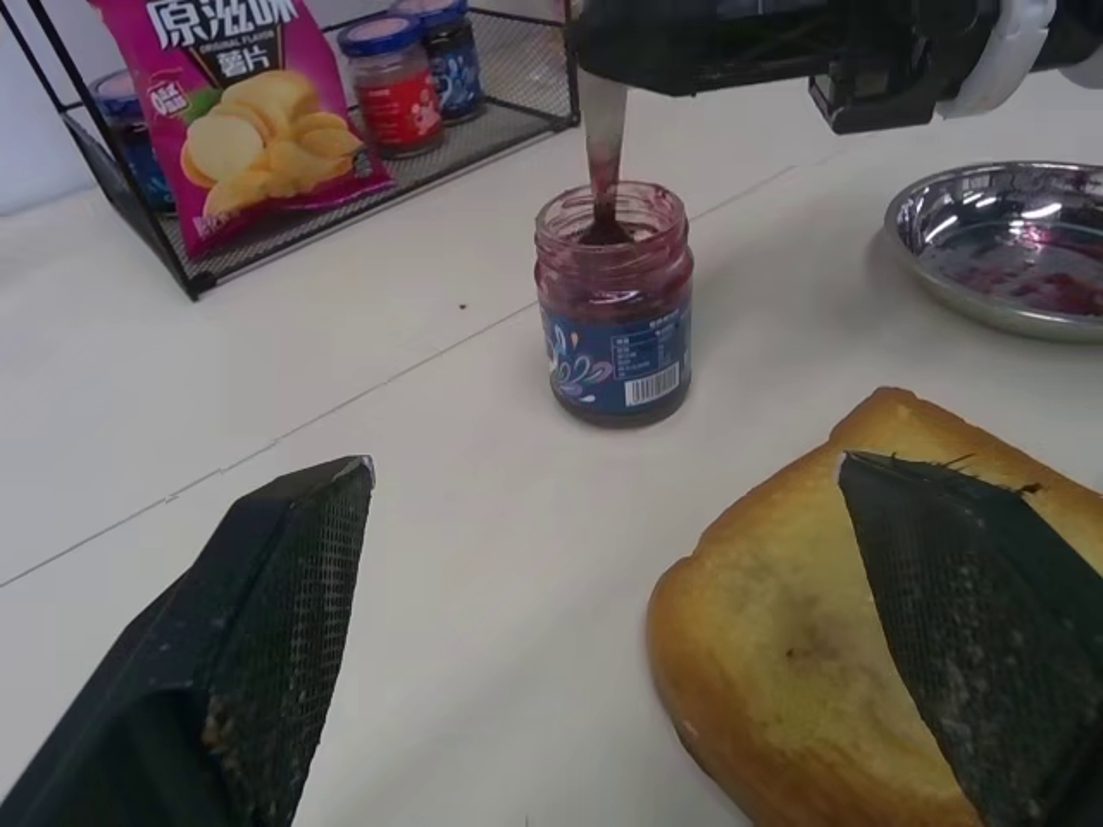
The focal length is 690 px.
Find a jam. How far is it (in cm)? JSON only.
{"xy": [616, 310], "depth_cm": 23.1}
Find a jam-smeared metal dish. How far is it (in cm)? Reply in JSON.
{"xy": [931, 192], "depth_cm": 33.5}
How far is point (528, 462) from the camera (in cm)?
26.7
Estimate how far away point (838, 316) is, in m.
0.311
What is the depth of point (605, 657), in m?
0.205
